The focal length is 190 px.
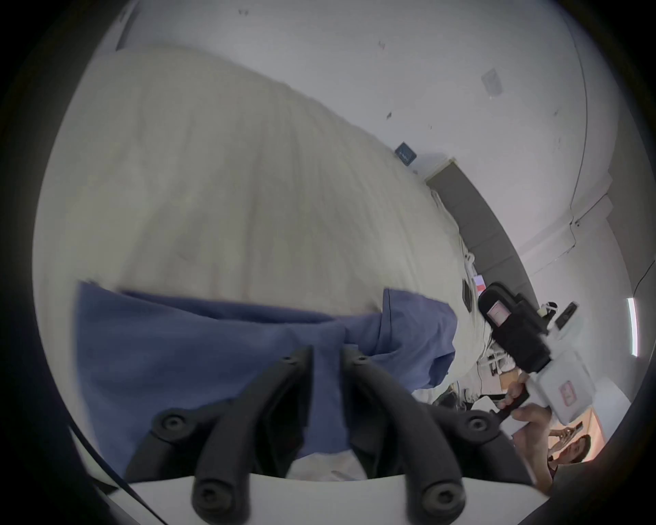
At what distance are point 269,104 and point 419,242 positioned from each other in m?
0.528

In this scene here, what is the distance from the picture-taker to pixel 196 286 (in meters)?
0.127

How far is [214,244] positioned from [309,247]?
0.106 meters

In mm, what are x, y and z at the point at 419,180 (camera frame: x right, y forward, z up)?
(586, 1093, 531)

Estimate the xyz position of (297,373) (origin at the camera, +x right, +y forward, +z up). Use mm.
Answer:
(-14, 80, -51)

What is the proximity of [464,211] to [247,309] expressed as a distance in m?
1.302

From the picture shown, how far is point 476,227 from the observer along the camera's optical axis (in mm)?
924

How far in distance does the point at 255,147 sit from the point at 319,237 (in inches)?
6.66

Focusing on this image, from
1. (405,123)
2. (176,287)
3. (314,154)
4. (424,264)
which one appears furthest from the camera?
(405,123)

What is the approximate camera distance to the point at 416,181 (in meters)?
0.988

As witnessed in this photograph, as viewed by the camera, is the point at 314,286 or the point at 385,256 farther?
the point at 385,256

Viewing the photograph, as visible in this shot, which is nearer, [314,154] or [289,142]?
[289,142]

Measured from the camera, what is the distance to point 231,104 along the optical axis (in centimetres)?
25.6

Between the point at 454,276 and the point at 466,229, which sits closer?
the point at 454,276

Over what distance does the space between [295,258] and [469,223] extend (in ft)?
3.915

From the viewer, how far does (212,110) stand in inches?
8.51

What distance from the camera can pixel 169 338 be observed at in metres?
0.092

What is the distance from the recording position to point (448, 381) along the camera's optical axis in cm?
32.8

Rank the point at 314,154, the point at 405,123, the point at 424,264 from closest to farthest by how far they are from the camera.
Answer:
the point at 314,154 → the point at 424,264 → the point at 405,123

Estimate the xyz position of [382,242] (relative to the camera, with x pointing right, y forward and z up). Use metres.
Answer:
(0.101, 0.348, 0.038)

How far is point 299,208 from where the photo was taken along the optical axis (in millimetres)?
244

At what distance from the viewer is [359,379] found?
76 mm

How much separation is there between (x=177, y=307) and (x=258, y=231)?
0.108 m
